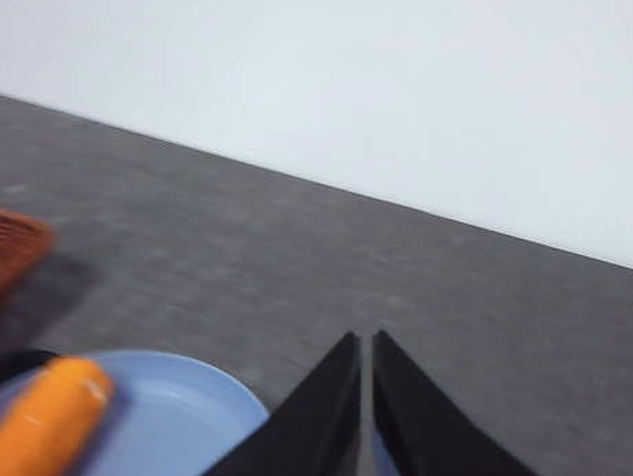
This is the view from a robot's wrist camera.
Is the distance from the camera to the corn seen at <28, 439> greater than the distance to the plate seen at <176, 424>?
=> no
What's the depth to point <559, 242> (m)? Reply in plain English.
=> Point <559, 242> has a depth from the camera of 0.720 m.
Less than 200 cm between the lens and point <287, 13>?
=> yes
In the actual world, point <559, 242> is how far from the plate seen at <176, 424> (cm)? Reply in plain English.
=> The vector from point <559, 242> to the plate seen at <176, 424> has a length of 49.3 cm.
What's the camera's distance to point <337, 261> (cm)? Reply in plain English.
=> The camera sees point <337, 261> at a depth of 65.1 cm.
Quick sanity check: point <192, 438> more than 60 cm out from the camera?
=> no
